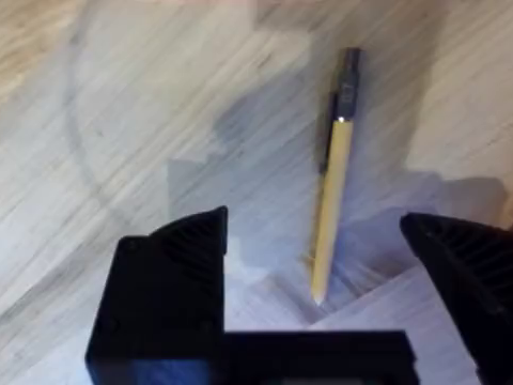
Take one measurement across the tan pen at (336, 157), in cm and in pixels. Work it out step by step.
Actual size ≈ 14.5 cm
Endpoints: (317, 303), (351, 48)
Apparent size = sqrt((351 - 317)^2 + (303 - 48)^2) = 257 px
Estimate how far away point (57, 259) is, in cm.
26.2
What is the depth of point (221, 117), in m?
0.213
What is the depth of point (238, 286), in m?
0.249
